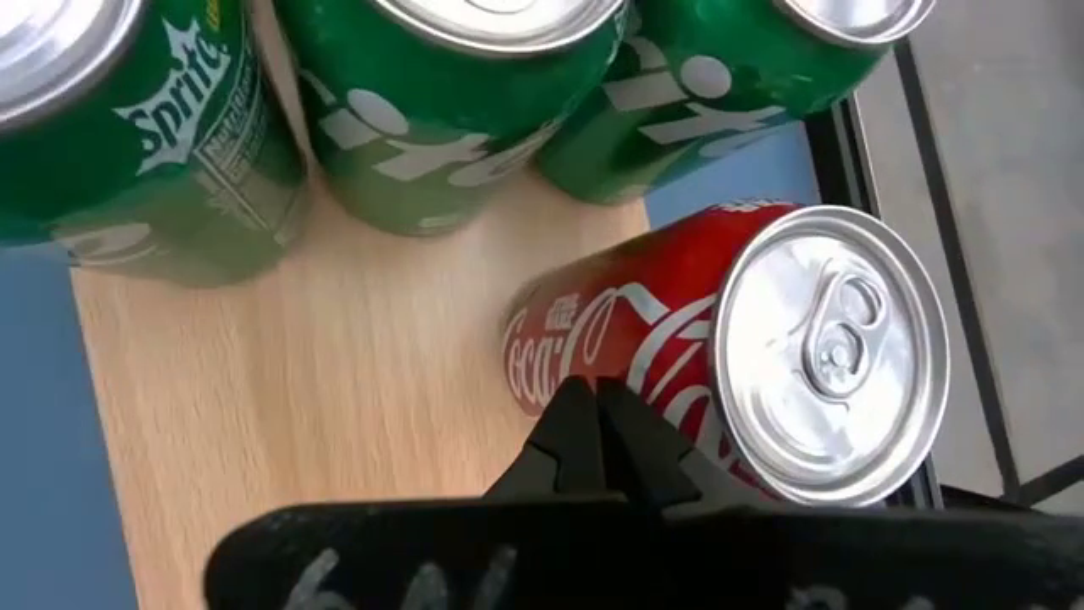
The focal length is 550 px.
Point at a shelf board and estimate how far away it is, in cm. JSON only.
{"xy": [307, 407], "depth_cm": 17.3}
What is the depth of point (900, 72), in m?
1.46
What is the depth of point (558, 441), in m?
0.08
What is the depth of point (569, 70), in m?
0.09
